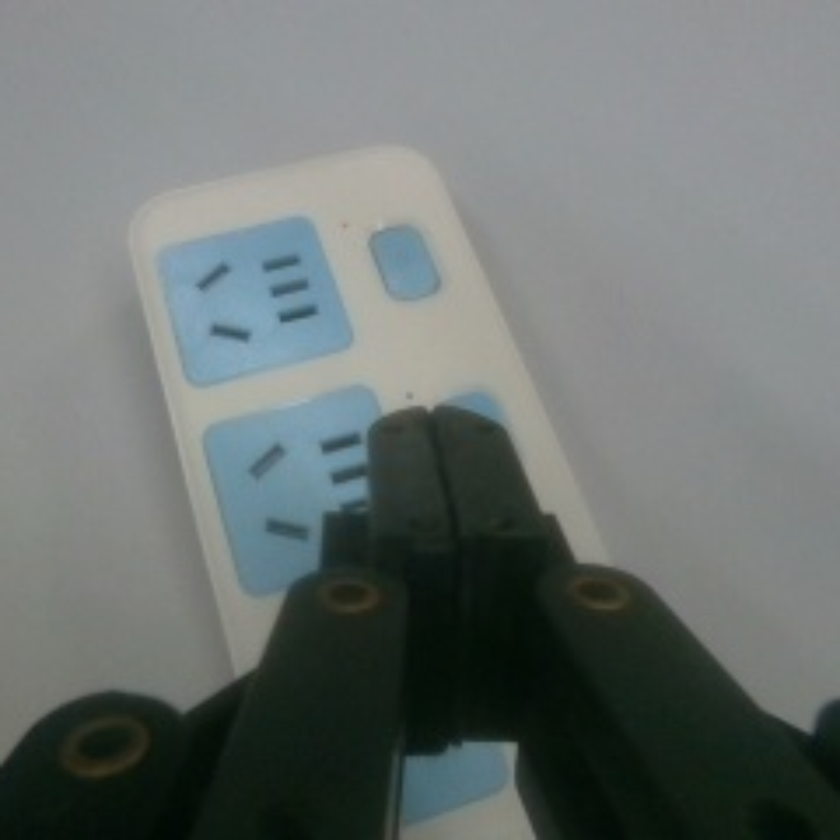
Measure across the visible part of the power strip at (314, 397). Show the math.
Real size ≈ 7.0 cm
Edge pixels: (176, 440), (507, 339)
Size in pixels = √((507 − 176)² + (440 − 339)²) = 346 px
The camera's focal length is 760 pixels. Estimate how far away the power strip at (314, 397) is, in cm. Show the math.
Distance from the camera = focal length × real size / size in pixels = 760 × 7.0 / 346 = 15.4 cm
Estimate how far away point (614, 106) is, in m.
0.223
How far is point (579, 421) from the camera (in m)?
0.184
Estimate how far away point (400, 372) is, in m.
0.153
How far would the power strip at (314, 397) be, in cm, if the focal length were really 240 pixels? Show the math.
Distance from the camera = focal length × real size / size in pixels = 240 × 7.0 / 346 = 4.9 cm
